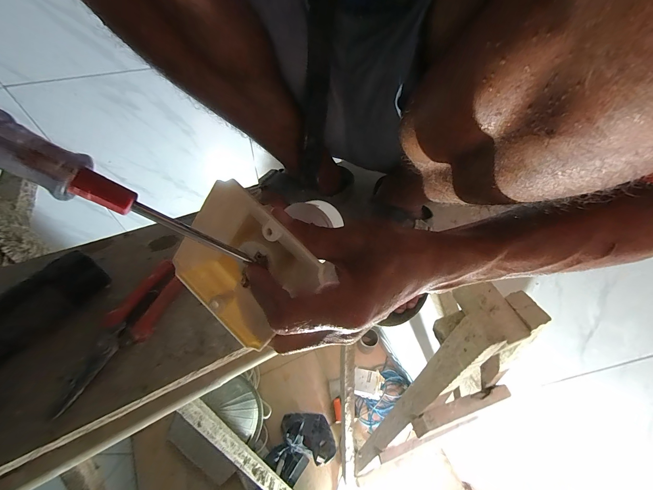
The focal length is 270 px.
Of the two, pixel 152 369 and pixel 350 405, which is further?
pixel 350 405

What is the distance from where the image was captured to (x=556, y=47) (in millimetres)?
92

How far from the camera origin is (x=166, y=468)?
143.0 centimetres

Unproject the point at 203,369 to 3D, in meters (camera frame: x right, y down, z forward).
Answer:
(-0.130, 0.131, 0.289)

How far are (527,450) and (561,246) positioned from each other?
1.10 m

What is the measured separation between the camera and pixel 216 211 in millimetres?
175

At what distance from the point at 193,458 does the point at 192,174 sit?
1.40 metres

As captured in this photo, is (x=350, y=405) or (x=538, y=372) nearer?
(x=538, y=372)

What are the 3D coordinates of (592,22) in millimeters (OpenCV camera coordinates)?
(74, -62, 76)

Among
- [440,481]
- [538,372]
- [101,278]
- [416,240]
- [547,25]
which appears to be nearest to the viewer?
[547,25]

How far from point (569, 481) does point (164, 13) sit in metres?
1.32

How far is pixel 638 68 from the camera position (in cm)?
7.0

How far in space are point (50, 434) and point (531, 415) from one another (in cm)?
116.0

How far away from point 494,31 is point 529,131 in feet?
0.14

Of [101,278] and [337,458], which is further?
[337,458]

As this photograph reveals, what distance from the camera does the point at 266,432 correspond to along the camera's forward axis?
145.7cm

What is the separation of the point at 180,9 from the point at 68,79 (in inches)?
22.81

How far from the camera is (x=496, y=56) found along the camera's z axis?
11.1 centimetres

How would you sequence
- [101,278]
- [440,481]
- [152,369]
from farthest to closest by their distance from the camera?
[440,481]
[101,278]
[152,369]

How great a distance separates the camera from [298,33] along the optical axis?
9.88 inches

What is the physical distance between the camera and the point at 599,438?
704 mm

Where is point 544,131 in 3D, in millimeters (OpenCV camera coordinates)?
(86, -45, 108)

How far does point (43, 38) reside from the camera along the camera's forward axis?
0.50 meters
